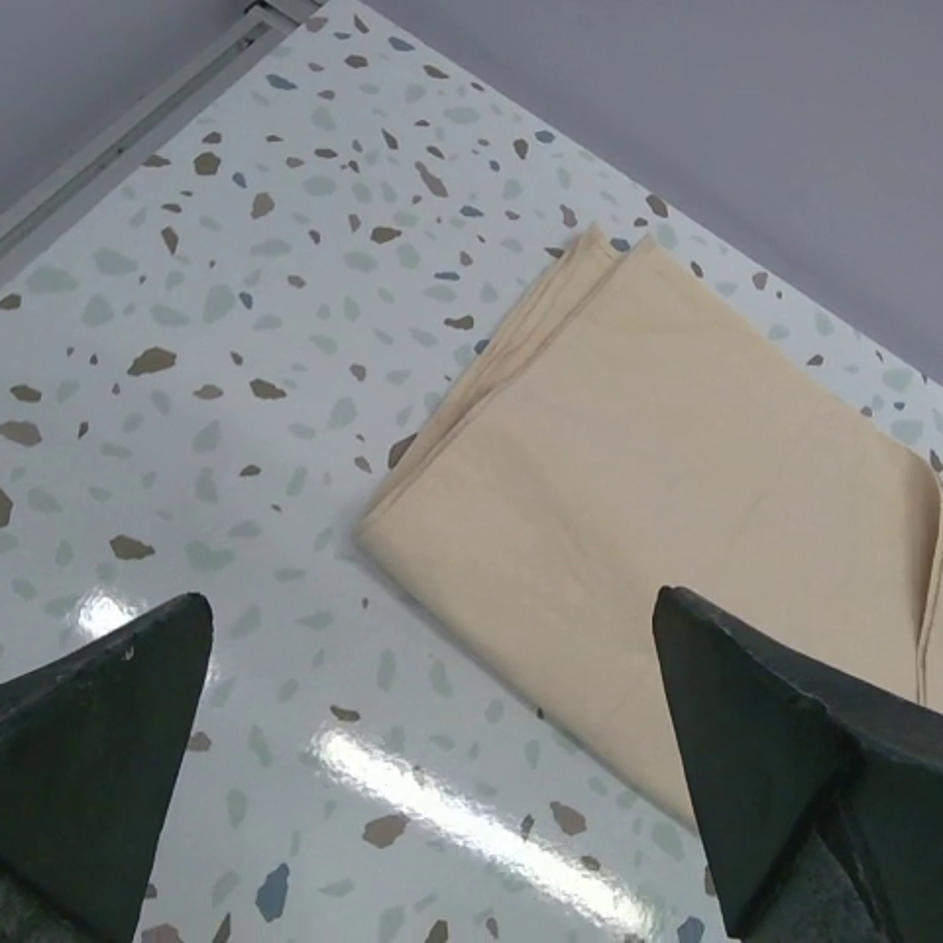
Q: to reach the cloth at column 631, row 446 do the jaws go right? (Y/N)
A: Y.
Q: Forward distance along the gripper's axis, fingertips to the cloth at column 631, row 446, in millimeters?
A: 242
